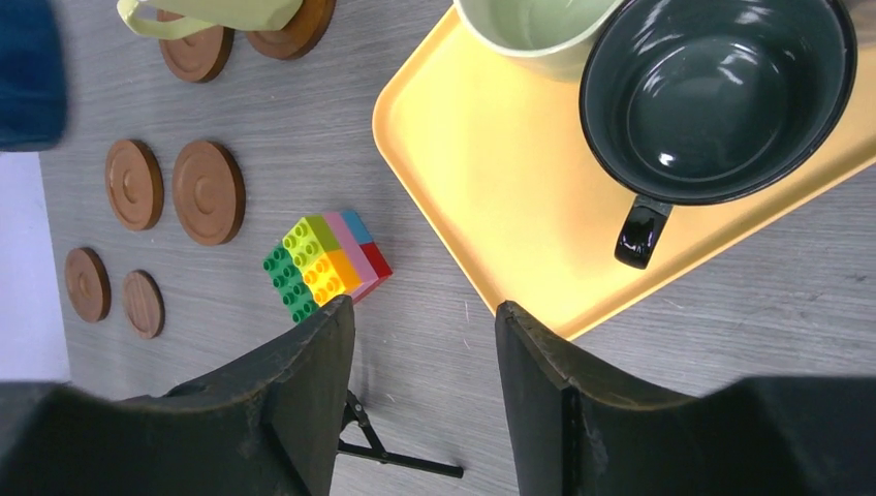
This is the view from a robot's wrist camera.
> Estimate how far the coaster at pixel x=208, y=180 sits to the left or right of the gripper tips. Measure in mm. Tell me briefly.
Roughly 227 millimeters left for the coaster at pixel x=208, y=180.
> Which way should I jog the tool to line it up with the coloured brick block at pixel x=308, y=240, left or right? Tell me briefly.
left
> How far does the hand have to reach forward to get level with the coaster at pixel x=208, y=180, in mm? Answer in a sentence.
That'd be 270 millimeters.
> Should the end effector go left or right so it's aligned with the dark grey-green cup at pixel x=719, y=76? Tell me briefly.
Right, that's it.
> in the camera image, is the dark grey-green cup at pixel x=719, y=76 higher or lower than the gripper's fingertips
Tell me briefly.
The dark grey-green cup at pixel x=719, y=76 is higher in the camera image.
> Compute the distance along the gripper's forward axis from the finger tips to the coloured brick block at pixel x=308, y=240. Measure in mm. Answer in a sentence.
That'd be 137 millimeters.
